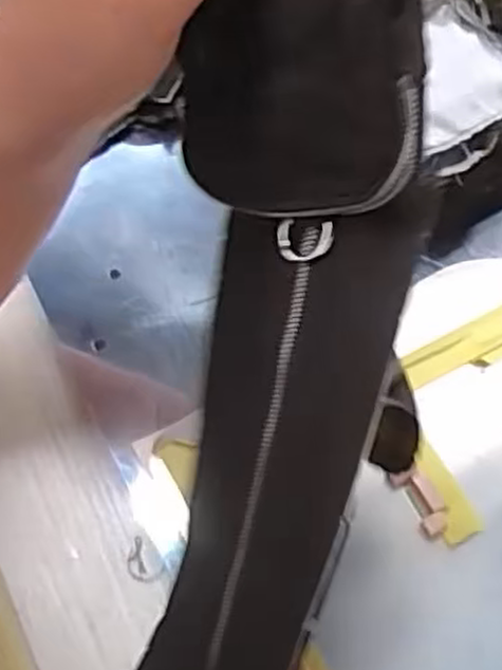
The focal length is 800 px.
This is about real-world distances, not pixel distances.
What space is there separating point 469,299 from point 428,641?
227 mm

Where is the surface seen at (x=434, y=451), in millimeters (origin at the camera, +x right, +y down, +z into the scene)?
(110, 71, 462)

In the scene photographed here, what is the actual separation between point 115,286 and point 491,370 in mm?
251

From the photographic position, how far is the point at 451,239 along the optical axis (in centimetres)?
54.5

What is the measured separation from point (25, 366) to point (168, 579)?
7.29 inches

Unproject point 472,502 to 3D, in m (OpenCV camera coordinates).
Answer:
(0.130, 0.099, 0.447)

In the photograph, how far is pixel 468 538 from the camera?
1.425ft

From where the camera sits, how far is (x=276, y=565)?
0.410 m

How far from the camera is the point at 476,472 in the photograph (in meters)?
0.457

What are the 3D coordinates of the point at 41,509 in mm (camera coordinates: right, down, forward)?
(-124, 107, 491)

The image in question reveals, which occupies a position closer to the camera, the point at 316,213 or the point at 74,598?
the point at 316,213

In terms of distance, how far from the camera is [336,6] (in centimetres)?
32.0

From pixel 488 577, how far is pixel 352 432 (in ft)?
0.406

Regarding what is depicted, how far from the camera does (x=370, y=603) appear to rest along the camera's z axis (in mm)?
415

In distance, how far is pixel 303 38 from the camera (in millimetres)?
328

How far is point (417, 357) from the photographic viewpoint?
1.635ft

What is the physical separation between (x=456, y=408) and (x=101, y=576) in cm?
23.3

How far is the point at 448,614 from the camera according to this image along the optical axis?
16.19 inches

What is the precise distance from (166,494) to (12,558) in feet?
0.319
